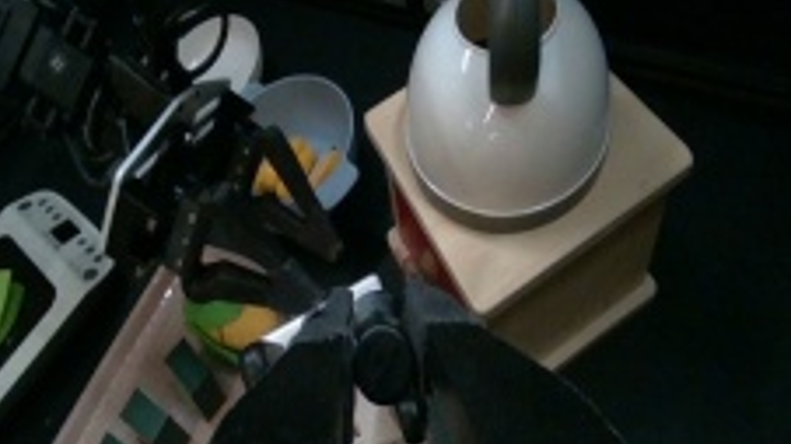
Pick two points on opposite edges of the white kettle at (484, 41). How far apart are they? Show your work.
Actual size ≈ 9.7 cm
Endpoints: (421, 41), (600, 41)
Apparent size = 600 - 421 = 179 px
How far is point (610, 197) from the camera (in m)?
0.311
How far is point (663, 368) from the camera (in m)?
0.372
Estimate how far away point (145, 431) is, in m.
0.390
